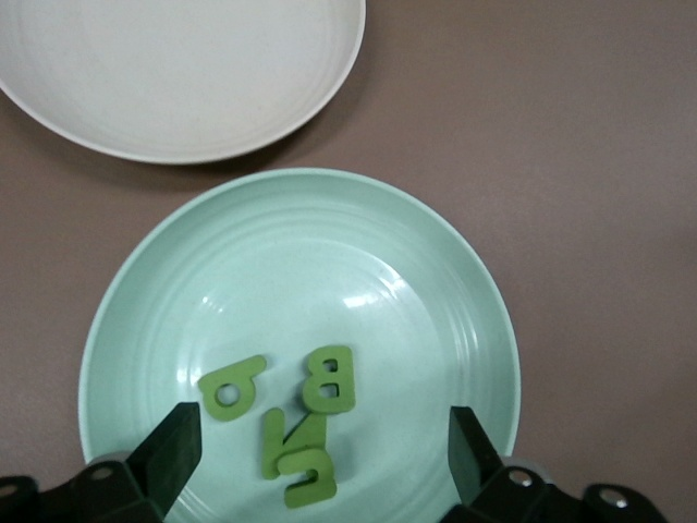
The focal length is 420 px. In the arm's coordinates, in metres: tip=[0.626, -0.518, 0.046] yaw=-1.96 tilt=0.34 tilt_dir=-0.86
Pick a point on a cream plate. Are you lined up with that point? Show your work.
Cream plate: pixel (173, 76)
Where the gripper would land: (318, 414)
Gap right in the image ≈ -0.080 m
Gap up in the image ≈ 0.178 m
Image right, in the arm's axes = (cos(yaw), sin(yaw)) = (cos(-1.96), sin(-1.96)) = (-0.379, -0.925)
Image up, in the arm's axes = (-sin(yaw), cos(yaw)) = (0.925, -0.379)
Move = gap right * image right + gap up * image up = -0.080 * (-0.379, -0.925) + 0.178 * (0.925, -0.379) = (0.195, 0.007) m
New position = tip + move = (0.626, -0.518) + (0.195, 0.007) = (0.821, -0.511) m
Length of the move = sqrt(0.195^2 + 0.007^2) = 0.195 m
Lined up (within 0.02 m)? 0.195 >= 0.02, so no
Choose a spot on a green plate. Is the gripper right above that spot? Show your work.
Green plate: pixel (456, 274)
Where the gripper would land: (318, 414)
Gap right in the image ≈ 0.070 m
Gap up in the image ≈ 0.067 m
Image right, in the arm's axes = (cos(yaw), sin(yaw)) = (cos(-1.96), sin(-1.96)) = (-0.379, -0.925)
Image up, in the arm's axes = (-sin(yaw), cos(yaw)) = (0.925, -0.379)
Move = gap right * image right + gap up * image up = 0.070 * (-0.379, -0.925) + 0.067 * (0.925, -0.379) = (0.035, -0.090) m
New position = tip + move = (0.626, -0.518) + (0.035, -0.090) = (0.661, -0.608) m
Length of the move = sqrt(0.035^2 + (-0.090)^2) = 0.097 m
Lined up (within 0.02 m)? 0.097 >= 0.02, so no
